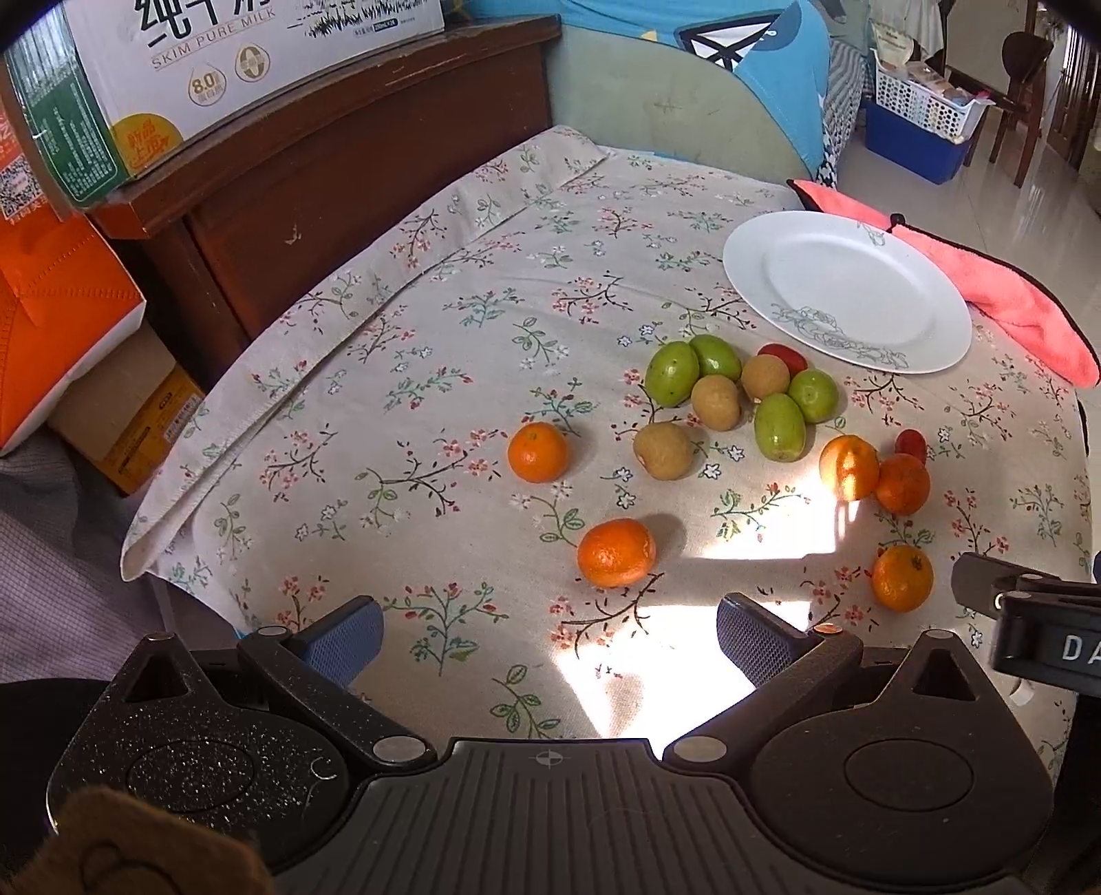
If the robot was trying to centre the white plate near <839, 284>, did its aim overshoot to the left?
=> yes
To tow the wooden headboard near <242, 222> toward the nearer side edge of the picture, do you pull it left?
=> yes
